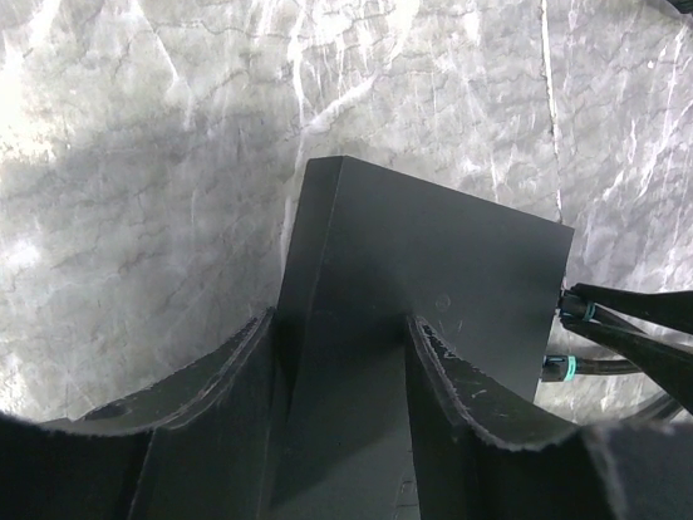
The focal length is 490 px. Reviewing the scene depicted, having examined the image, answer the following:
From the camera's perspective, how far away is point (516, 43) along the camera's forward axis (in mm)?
187

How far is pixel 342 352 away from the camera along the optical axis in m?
0.139

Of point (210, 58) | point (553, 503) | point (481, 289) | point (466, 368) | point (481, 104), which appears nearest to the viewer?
point (553, 503)

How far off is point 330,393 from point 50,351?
75mm

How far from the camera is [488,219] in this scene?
0.158 m

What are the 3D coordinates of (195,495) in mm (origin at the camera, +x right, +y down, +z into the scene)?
(-22, 34, 72)

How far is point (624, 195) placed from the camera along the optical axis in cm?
22.9

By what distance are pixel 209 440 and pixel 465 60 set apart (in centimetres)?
15.6

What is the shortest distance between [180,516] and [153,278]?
0.085 metres

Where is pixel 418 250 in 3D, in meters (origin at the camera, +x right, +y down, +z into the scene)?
(0.022, -0.003, 0.146)

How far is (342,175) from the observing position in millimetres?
132

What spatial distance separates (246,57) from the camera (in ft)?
0.469

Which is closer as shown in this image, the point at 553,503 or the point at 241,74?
the point at 553,503

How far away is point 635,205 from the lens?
0.766ft

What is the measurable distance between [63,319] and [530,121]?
0.177 meters

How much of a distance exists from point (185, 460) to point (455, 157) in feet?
0.475

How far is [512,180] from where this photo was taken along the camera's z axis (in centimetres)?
19.5

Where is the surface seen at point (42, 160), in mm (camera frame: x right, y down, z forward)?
(-75, -25, 124)

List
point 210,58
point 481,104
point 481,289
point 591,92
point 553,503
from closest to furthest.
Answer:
point 553,503 → point 210,58 → point 481,289 → point 481,104 → point 591,92

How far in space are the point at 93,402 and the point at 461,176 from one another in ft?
0.463

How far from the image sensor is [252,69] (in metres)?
0.144

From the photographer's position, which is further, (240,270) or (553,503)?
(240,270)

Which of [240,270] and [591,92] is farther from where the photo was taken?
[591,92]
